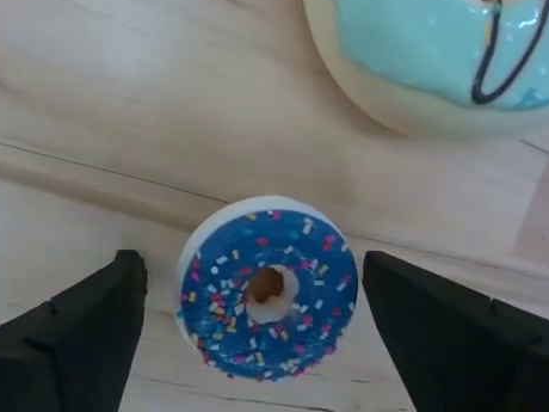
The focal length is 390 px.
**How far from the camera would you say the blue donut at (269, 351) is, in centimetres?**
about 8.8 centimetres

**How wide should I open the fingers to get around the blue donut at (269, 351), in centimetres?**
about 4.0 centimetres

